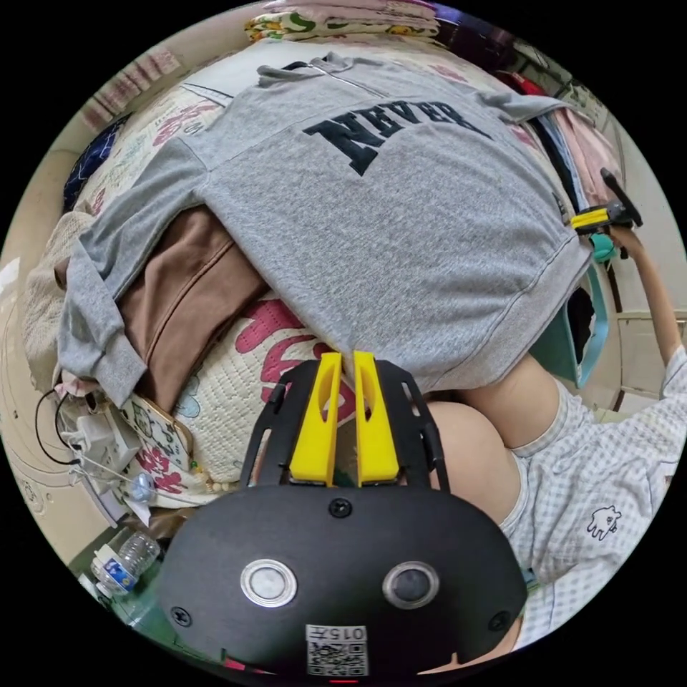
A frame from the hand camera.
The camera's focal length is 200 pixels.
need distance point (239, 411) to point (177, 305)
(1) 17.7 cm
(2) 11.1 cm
(1)
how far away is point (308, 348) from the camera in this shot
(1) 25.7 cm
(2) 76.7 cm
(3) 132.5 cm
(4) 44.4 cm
(1)
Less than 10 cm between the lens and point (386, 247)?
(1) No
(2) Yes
(1)
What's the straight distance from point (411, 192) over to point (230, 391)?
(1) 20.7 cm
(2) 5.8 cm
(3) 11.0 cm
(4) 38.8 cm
(4)
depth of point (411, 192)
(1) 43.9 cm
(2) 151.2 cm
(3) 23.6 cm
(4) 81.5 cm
(3)
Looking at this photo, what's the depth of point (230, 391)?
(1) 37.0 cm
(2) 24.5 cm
(2)
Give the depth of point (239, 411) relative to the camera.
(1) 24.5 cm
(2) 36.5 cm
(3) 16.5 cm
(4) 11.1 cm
(1)
